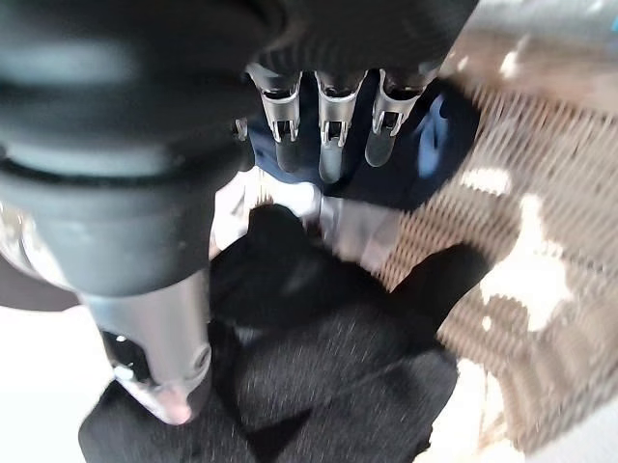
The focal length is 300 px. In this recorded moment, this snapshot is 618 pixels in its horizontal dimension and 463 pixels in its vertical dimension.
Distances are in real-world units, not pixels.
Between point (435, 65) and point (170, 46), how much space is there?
7.4 cm

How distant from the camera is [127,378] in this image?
0.074m

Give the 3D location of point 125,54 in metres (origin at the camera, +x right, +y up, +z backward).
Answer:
(-0.021, 0.024, -0.038)

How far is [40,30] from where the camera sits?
34 millimetres

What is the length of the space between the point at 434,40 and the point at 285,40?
36 mm

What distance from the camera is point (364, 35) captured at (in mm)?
63

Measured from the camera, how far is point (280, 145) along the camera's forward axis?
0.519 feet

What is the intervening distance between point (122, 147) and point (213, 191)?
0.058ft

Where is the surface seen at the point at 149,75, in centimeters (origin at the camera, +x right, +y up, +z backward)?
(-1.9, 2.3, -4.1)

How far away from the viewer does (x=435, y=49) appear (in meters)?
0.074

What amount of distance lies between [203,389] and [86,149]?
7.1 cm

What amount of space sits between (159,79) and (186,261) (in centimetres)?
3.3

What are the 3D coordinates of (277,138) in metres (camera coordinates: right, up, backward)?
(-0.009, 0.055, -0.156)

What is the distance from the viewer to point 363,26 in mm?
61

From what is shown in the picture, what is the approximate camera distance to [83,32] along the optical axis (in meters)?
0.035

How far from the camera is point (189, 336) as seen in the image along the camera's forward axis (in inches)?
2.89

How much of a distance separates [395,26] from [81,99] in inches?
2.35

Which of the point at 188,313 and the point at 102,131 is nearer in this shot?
the point at 102,131

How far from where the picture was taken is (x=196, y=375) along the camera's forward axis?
8.2 cm

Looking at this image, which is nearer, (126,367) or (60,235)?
(60,235)

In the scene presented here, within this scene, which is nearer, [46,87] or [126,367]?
[46,87]
